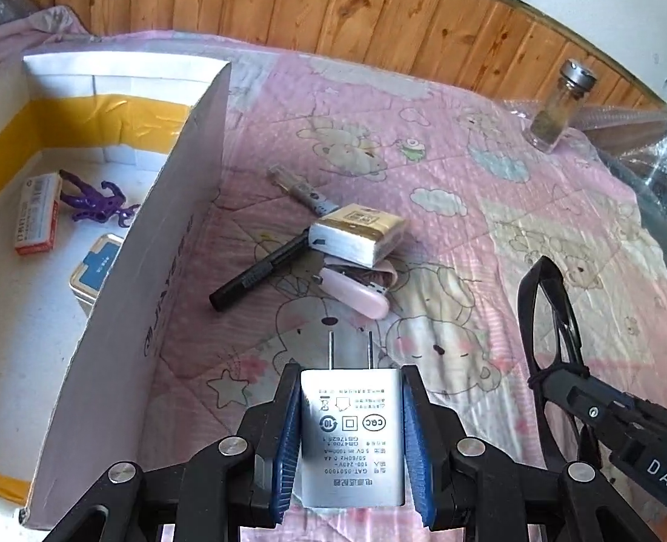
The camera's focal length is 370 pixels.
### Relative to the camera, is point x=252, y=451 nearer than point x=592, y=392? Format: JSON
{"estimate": true}

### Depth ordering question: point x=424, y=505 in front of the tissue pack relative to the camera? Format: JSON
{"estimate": true}

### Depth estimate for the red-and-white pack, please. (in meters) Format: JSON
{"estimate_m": 0.237}

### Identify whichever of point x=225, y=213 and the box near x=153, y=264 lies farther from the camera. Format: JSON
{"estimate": "point x=225, y=213"}

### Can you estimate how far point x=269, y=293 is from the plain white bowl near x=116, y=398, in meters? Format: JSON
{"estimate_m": null}

